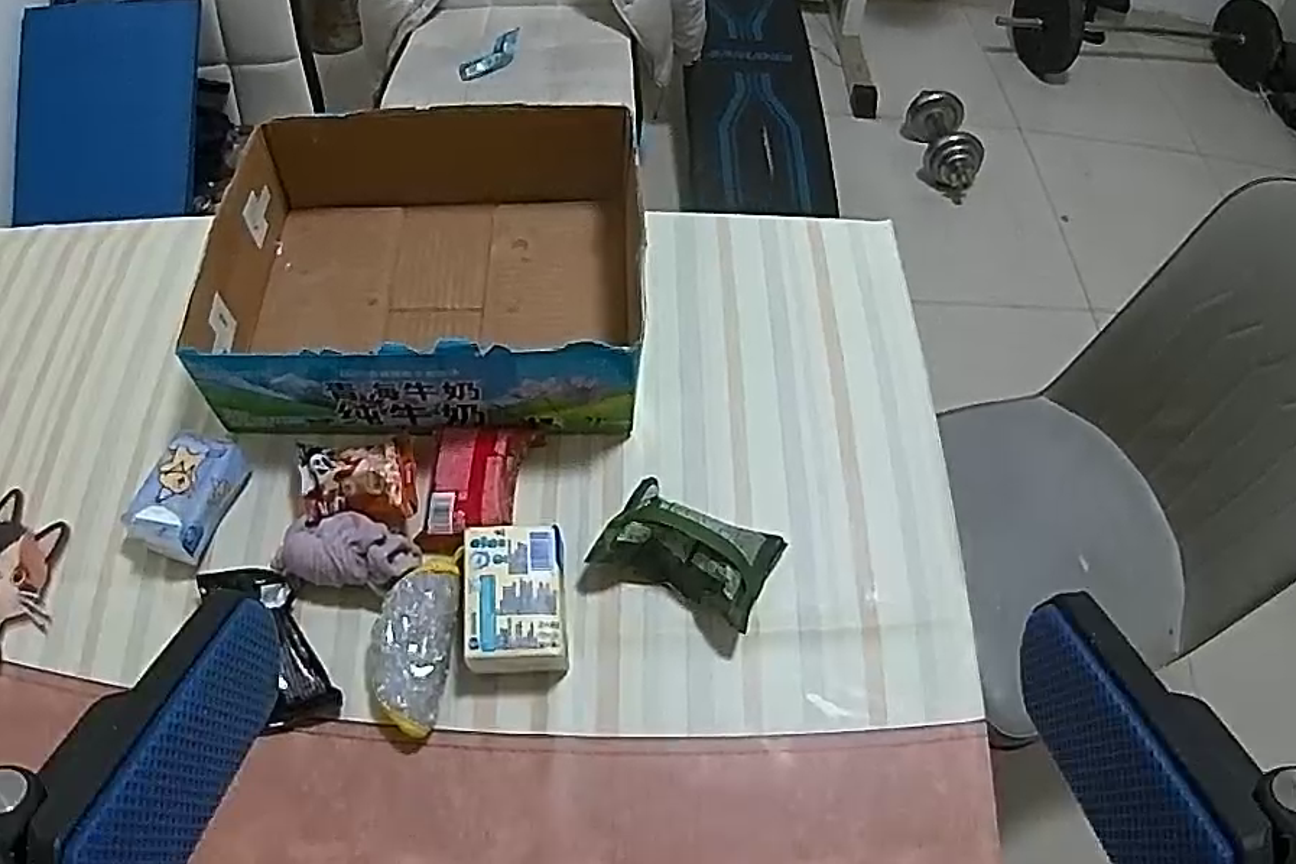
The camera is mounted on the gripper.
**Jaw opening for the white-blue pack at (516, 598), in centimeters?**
6.4 centimeters

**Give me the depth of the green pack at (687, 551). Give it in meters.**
0.558 meters

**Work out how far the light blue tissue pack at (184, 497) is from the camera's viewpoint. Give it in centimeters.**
55.7 centimeters

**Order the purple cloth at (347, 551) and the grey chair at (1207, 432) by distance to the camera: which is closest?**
the purple cloth

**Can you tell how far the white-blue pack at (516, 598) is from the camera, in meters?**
0.527 meters

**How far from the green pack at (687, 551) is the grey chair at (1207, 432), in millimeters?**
631 millimeters

